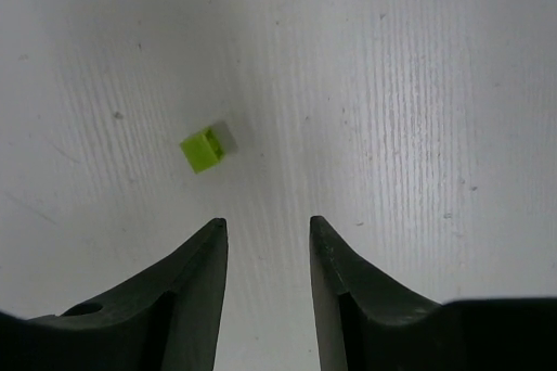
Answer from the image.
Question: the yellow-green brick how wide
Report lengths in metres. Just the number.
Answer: 0.018

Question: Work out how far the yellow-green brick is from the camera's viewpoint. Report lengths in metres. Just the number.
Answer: 0.195

